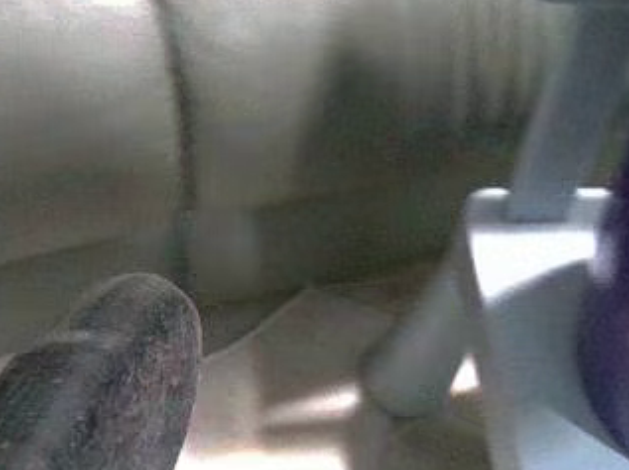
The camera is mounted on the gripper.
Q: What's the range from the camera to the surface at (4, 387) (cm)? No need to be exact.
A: 7 centimeters
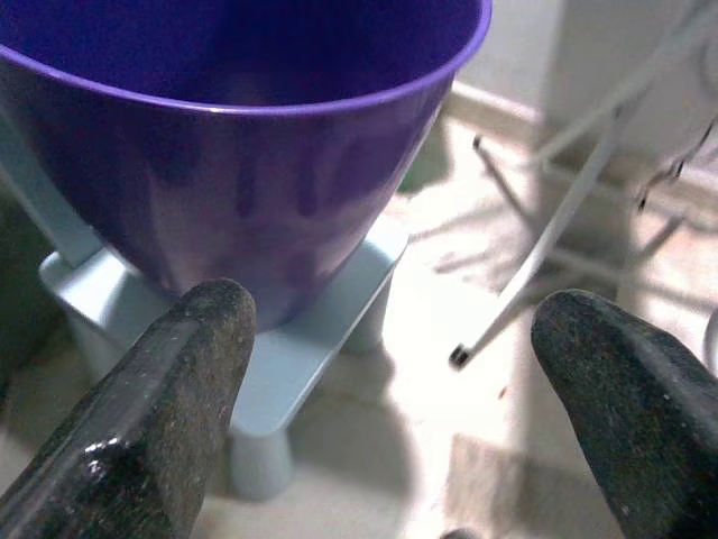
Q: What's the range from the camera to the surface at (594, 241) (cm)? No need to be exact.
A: 100 centimeters
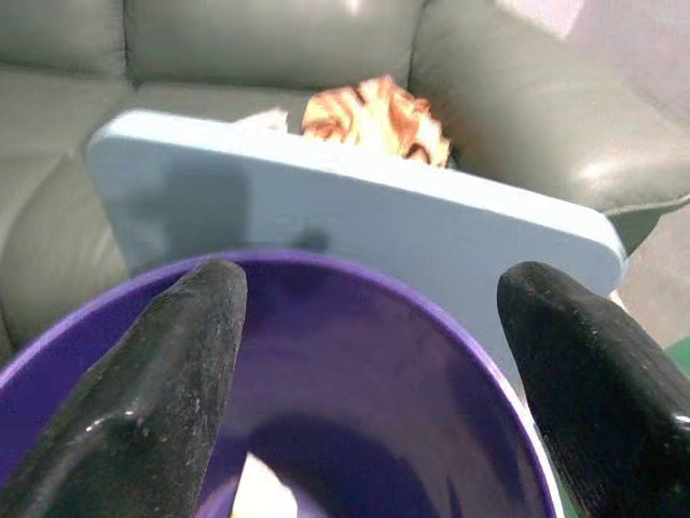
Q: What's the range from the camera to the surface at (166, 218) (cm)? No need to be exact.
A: 32 centimeters
